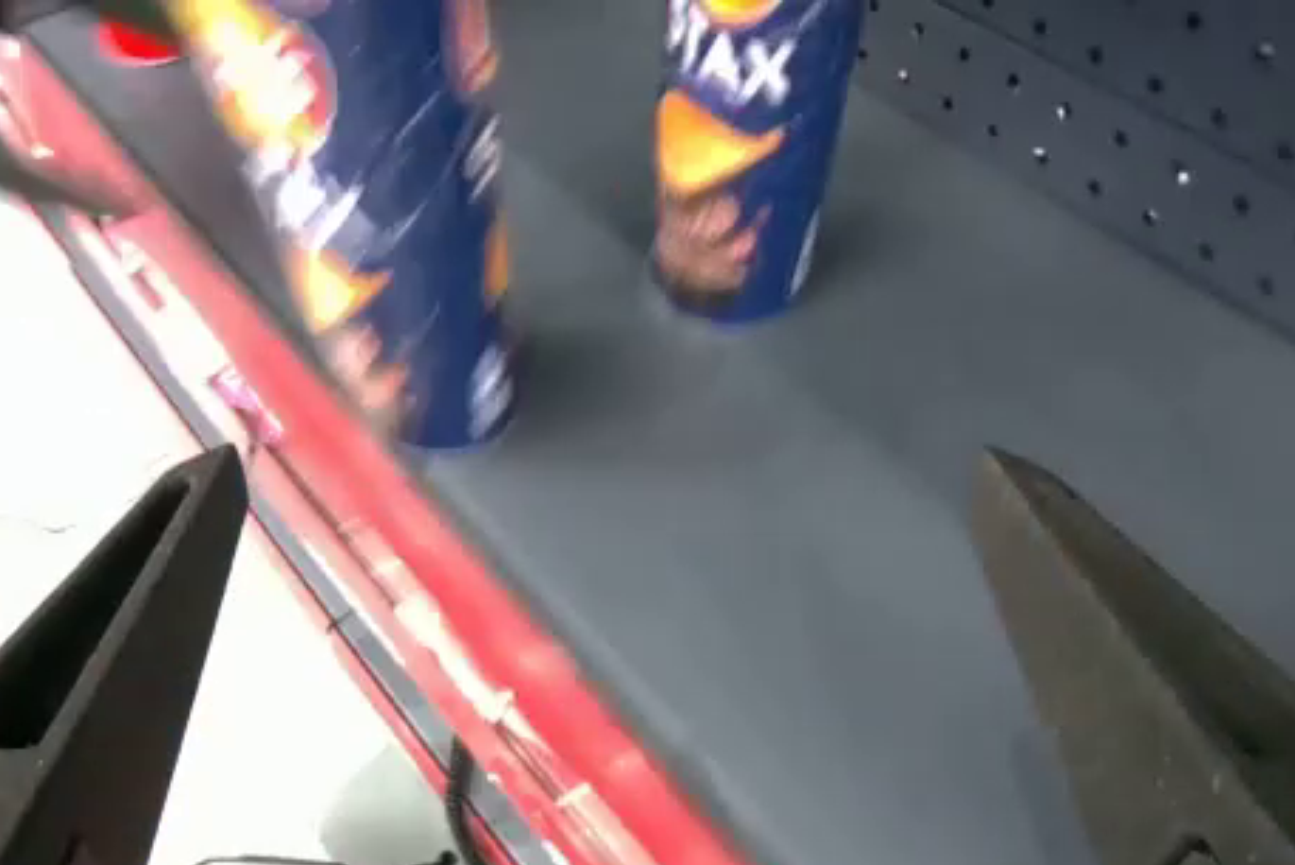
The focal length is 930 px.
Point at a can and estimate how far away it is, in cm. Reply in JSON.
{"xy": [760, 60], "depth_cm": 26.9}
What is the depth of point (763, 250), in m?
0.337
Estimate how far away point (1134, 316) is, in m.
0.362
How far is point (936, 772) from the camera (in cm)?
28.1
